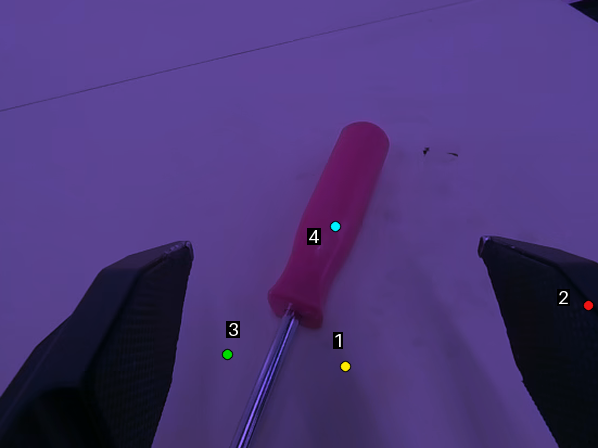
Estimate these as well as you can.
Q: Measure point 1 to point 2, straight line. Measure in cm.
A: 7.4
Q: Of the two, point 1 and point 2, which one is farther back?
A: point 1
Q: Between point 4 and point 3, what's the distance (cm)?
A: 5.4
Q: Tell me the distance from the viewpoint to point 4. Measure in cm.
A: 14.5
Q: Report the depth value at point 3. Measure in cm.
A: 13.1
